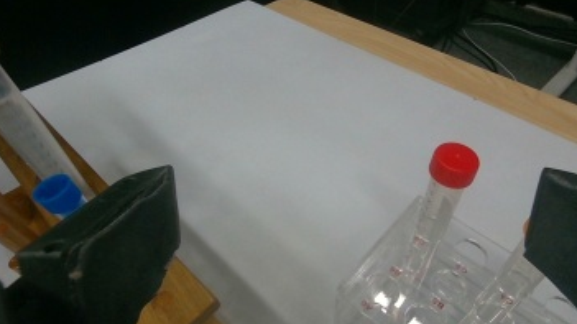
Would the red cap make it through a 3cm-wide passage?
Yes

